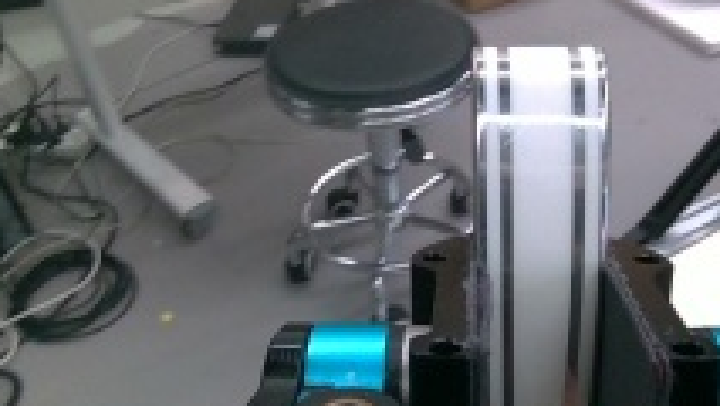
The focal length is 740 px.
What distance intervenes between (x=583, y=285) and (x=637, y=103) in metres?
1.771

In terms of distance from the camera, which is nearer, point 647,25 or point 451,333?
point 451,333

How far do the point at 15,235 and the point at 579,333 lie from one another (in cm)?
156.7

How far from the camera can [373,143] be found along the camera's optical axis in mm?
1214

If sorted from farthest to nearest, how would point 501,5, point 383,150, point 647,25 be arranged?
point 501,5, point 647,25, point 383,150

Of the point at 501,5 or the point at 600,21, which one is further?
the point at 501,5

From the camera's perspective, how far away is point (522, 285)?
0.084 metres

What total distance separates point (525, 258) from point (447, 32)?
1048 millimetres

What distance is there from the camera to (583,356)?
8.4cm

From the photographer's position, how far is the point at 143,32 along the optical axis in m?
2.212

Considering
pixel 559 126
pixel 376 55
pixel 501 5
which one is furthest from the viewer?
pixel 501 5

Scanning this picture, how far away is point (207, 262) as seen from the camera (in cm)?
143.5

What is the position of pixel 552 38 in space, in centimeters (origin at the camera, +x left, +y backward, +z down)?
(-52.9, -199.1, -44.6)

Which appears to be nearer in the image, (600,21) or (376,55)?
(376,55)

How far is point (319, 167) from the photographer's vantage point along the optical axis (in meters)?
1.623

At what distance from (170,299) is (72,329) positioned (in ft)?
0.544

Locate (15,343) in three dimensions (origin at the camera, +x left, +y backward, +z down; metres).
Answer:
(0.578, -1.319, 0.242)

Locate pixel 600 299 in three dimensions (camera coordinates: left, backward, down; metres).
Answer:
(-0.028, -0.084, 0.011)

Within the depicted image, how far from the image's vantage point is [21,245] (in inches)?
58.78

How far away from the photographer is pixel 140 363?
126.1 cm

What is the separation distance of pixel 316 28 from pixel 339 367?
108.8 centimetres

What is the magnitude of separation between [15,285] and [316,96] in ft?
2.474

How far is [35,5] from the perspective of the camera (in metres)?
2.457
